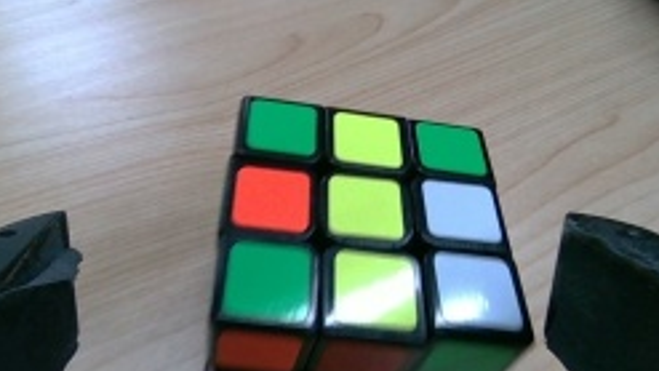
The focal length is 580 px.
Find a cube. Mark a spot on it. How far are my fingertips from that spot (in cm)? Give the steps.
Where the fingertips would meet: at (304, 242), depth ≈ 11.2 cm
Cube: at (369, 273), depth ≈ 10.8 cm
Ahead = object depth - fingertip depth = 10.8 - 11.2 = -0.4 cm
Right of the fingertips ≈ 1.2 cm
Down from the fingertips ≈ 0.6 cm
Straight-line distance = sqrt(ahead^2 + right^2 + down^2) = sqrt((-0.4)^2 + 1.2^2 + 0.6^2) = 1.4 cm
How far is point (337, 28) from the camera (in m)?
0.246
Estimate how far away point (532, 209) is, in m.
0.195
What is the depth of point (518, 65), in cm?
24.3
